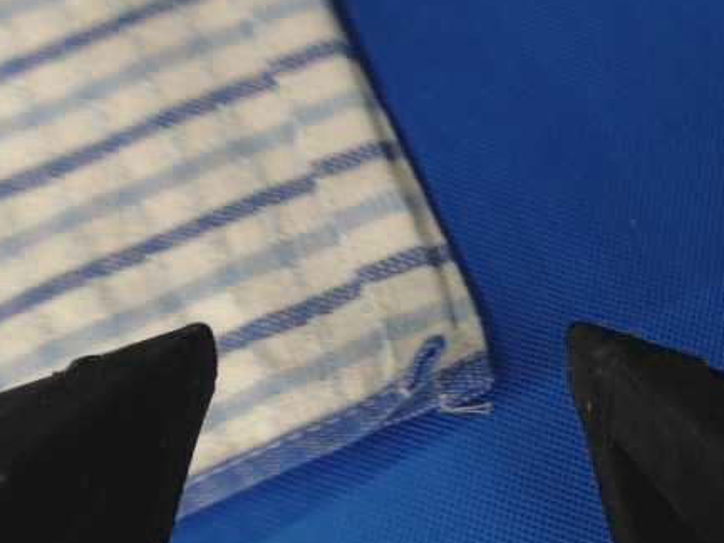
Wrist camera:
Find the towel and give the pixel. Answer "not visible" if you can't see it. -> <128, 168>
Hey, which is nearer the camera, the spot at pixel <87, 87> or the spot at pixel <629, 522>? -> The spot at pixel <629, 522> is nearer.
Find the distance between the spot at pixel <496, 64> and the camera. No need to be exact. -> Close to 26 centimetres.
